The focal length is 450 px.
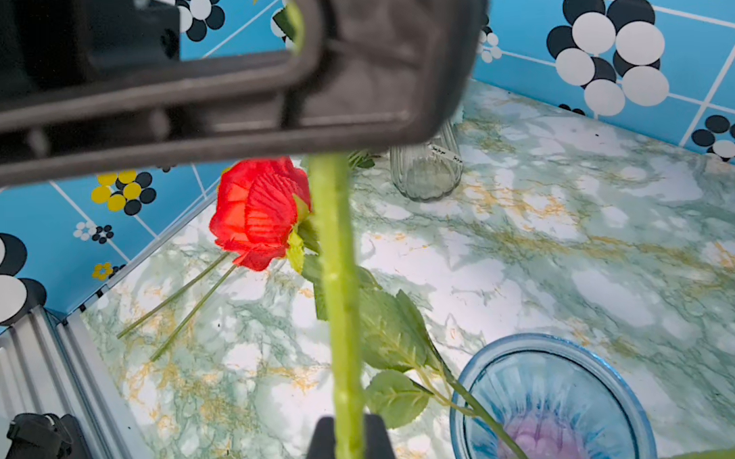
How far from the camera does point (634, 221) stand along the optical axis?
1.921ft

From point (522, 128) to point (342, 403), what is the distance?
0.701 meters

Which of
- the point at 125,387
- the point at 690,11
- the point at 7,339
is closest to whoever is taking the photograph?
the point at 690,11

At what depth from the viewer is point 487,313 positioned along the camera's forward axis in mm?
546

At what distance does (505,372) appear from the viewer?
0.289 metres

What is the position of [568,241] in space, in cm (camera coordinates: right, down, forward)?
(24.5, 1.0, 58.6)

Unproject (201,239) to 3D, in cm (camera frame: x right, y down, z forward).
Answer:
(-25.8, 1.2, 69.0)

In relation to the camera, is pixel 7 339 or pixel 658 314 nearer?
pixel 658 314

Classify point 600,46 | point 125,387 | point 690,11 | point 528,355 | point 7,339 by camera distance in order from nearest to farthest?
point 528,355, point 690,11, point 125,387, point 600,46, point 7,339

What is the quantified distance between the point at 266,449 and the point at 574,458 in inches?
13.06

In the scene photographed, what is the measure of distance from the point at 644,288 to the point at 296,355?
39.7cm

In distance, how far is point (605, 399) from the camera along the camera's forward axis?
0.266m

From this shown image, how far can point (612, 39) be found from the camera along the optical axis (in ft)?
1.936

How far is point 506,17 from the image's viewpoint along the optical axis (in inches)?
26.28

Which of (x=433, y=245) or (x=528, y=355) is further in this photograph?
(x=433, y=245)

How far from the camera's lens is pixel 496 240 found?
1.973 ft

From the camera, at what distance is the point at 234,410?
1.726 feet

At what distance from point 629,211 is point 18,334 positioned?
857mm

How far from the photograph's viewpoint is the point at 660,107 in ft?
2.004

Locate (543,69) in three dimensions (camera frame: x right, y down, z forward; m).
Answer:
(0.263, -0.227, 0.686)

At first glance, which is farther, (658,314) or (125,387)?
(125,387)

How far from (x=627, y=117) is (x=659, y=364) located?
32.4 centimetres
